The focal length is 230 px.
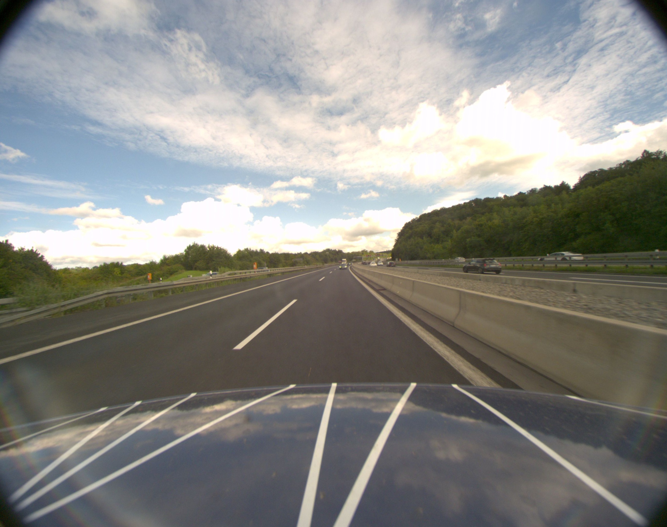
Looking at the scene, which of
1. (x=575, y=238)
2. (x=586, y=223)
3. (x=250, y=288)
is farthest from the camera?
(x=575, y=238)

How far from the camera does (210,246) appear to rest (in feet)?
259

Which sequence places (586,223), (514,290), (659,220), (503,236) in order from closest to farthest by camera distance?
1. (514,290)
2. (659,220)
3. (586,223)
4. (503,236)

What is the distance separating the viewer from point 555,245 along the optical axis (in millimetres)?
52570

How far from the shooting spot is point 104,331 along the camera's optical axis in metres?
6.41

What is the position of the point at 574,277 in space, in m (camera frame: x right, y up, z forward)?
(16.44, -0.74, 16.04)

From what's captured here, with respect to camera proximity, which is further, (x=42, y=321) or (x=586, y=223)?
(x=586, y=223)

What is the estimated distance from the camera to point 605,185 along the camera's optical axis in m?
45.5

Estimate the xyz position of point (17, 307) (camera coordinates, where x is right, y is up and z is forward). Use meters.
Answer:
(-12.12, -1.59, 8.94)

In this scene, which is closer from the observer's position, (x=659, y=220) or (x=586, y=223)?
(x=659, y=220)

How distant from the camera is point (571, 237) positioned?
50.4 m

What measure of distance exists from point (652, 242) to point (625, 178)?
12368 millimetres

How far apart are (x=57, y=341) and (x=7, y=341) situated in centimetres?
138

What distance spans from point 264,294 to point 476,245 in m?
83.1

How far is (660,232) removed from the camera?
36.9 meters

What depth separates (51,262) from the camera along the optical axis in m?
50.6

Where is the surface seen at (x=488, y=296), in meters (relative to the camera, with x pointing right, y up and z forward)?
(4.06, -0.81, 6.19)

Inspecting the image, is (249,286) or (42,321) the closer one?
(42,321)

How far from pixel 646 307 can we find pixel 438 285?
5332 mm

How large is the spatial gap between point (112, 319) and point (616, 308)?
13096 millimetres

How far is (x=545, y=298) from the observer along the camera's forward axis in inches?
212

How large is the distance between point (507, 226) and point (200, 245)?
98.5 m

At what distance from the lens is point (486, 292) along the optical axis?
6833mm
